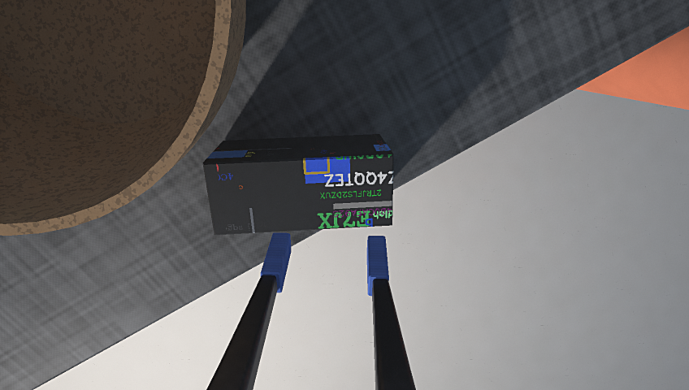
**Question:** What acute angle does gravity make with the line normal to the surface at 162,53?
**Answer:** 0°

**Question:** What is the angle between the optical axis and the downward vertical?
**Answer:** 21°

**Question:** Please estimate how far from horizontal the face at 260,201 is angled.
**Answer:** 0°

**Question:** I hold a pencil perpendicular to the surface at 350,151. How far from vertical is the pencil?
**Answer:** 90°

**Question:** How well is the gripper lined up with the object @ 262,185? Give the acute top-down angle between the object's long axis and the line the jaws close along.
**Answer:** 3°

